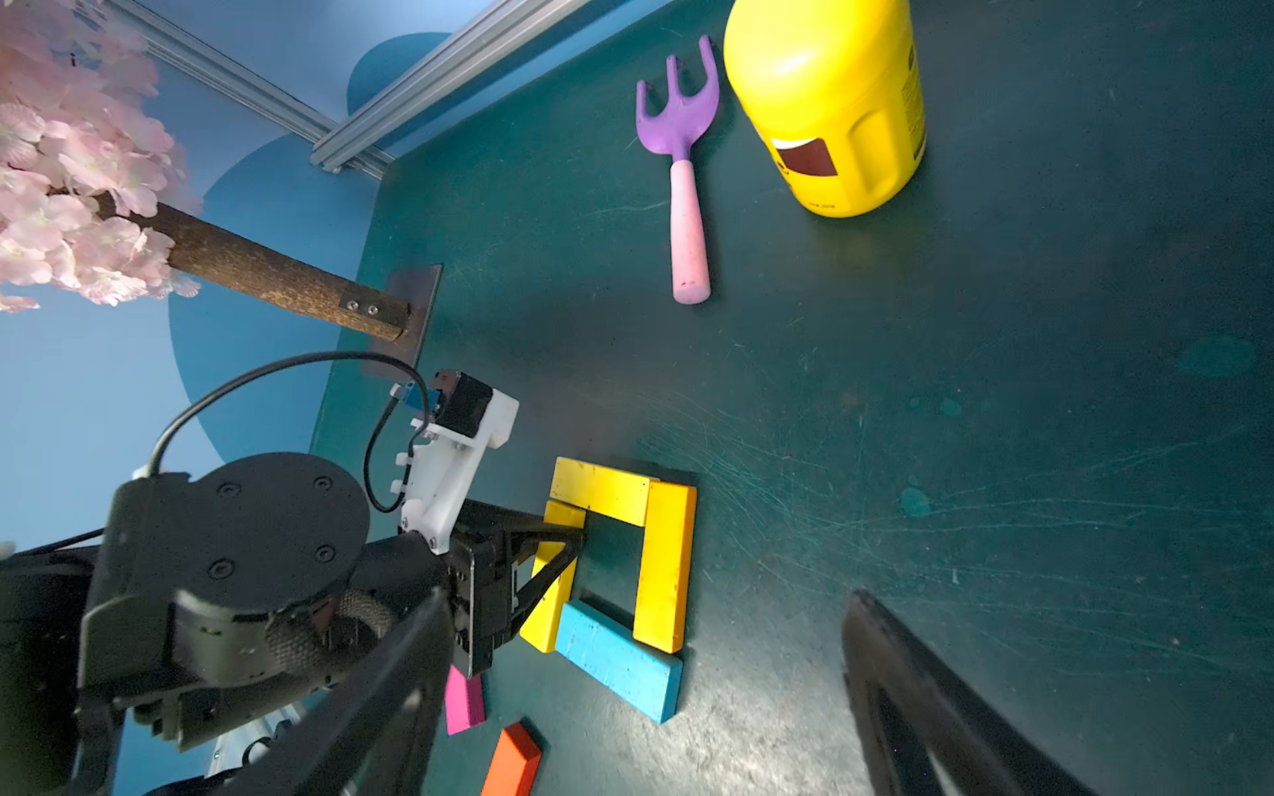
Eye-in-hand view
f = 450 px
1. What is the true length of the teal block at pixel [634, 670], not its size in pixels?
9.1 cm.
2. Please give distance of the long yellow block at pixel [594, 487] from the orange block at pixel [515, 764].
18.2 cm.
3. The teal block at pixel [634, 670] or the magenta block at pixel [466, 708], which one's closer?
The teal block.
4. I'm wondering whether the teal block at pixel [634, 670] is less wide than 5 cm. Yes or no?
Yes.
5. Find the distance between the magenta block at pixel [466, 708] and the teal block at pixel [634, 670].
16.8 cm.
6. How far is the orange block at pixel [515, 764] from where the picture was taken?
30.6 cm.
